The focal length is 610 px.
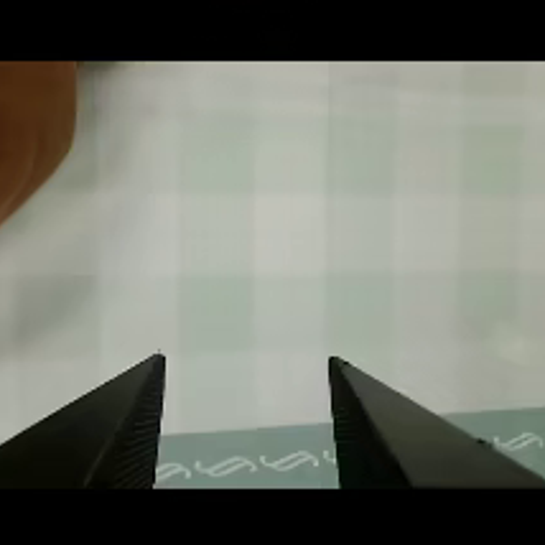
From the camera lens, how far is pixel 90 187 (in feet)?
1.01

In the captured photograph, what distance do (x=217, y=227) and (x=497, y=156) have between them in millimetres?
171

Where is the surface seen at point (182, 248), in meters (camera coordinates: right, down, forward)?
(-0.047, -0.013, 0.318)

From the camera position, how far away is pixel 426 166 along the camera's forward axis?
0.35 metres

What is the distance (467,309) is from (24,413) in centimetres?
24.8

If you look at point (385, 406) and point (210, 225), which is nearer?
point (385, 406)

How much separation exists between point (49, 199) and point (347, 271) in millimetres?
161

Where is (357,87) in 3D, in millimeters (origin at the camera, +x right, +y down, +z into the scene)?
(47, -102, 340)

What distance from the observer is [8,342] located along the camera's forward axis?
0.975ft

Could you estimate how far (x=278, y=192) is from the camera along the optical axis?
33.0 cm

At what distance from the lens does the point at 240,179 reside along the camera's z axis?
325mm

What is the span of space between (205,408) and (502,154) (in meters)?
0.23

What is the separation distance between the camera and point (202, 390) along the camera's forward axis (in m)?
0.32

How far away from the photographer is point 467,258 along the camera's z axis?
0.36m

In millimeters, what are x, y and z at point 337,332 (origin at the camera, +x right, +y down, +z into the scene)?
(36, 33, 338)

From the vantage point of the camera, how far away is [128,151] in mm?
311

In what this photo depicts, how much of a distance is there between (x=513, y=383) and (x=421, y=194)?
0.411 feet

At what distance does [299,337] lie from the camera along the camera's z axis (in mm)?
333

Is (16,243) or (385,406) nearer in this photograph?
(385,406)

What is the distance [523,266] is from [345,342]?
0.393ft
